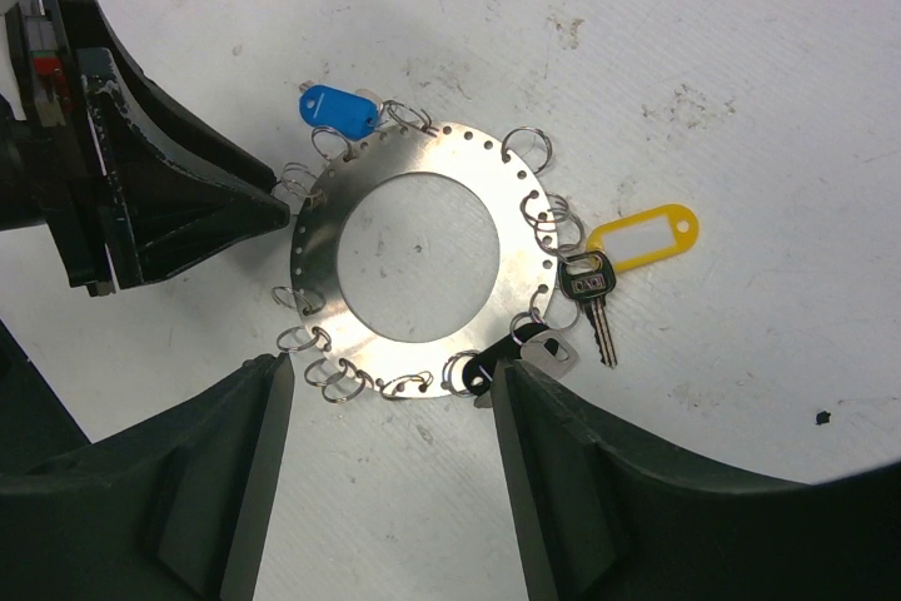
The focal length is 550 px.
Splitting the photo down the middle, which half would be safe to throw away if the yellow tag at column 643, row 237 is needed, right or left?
left
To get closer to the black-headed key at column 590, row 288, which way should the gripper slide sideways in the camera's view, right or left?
right
